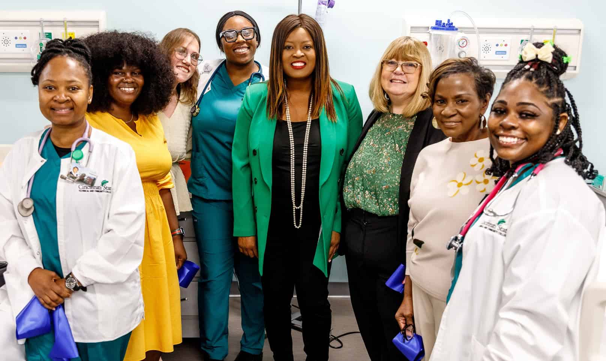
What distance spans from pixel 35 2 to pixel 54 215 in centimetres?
196

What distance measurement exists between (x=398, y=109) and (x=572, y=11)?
1.76 m

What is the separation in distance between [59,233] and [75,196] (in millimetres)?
121

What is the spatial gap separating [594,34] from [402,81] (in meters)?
1.78

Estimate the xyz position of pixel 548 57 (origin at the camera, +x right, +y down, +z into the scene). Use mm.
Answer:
(541, -270, 1082)

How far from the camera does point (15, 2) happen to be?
2826 millimetres

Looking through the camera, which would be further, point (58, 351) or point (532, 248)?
point (58, 351)

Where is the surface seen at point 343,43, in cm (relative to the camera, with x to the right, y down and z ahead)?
(24, -82, 293)

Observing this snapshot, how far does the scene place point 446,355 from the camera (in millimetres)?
1241

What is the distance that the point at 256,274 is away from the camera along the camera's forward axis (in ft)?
7.68

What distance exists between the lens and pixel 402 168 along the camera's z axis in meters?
1.73

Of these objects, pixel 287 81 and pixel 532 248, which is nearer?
pixel 532 248

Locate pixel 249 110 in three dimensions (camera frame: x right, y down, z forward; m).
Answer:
(-0.22, -0.29, 2.04)

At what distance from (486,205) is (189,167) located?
5.97 ft

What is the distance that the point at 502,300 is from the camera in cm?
110

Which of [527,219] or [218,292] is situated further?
[218,292]

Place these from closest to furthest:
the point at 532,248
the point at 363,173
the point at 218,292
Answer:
the point at 532,248 → the point at 363,173 → the point at 218,292

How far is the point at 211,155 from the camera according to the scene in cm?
221

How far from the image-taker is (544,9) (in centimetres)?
290

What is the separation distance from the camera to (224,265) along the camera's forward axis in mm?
2309

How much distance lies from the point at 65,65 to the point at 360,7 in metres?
1.92

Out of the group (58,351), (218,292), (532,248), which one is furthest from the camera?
(218,292)

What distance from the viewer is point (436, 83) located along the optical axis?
153cm
